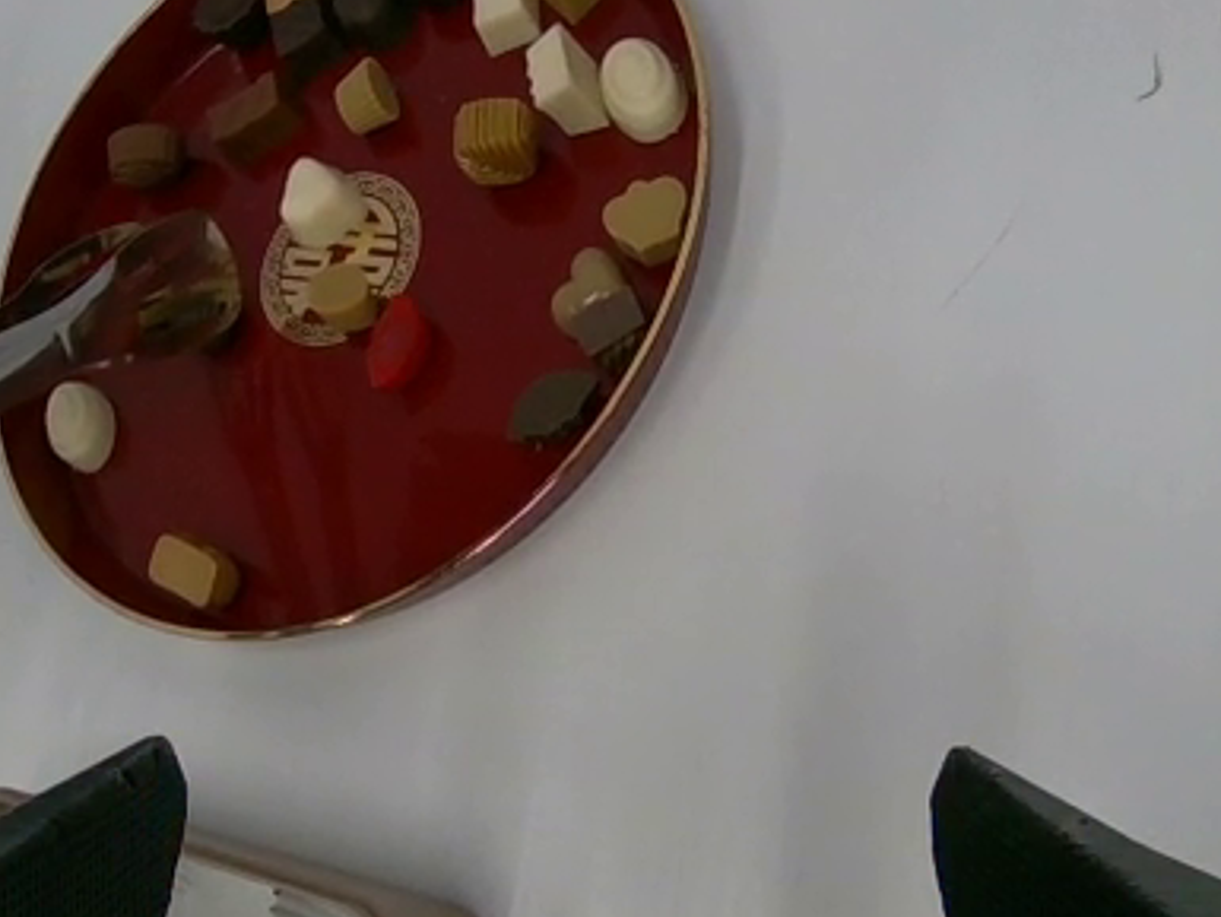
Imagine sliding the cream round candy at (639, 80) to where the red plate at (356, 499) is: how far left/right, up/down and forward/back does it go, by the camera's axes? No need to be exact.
left: 10 centimeters, down: 14 centimeters, forward: 2 centimeters
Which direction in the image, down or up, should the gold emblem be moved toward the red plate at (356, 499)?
down
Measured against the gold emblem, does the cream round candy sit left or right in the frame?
right
